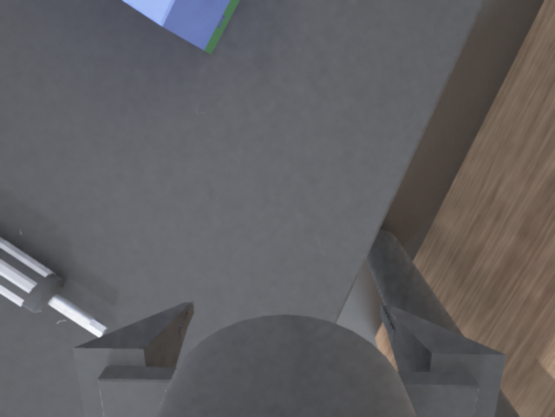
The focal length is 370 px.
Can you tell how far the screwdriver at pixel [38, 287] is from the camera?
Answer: 21.2 centimeters
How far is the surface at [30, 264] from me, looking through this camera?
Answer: 21.7 centimeters
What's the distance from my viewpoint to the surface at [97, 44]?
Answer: 19.5 centimeters
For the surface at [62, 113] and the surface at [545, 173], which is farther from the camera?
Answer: the surface at [545, 173]
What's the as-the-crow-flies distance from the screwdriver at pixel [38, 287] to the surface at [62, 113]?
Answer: 10.1 centimeters
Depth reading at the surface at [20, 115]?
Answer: 20.8 centimeters
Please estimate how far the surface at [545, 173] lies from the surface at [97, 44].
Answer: 65.4 centimeters
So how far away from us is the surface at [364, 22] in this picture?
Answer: 18.2 centimeters
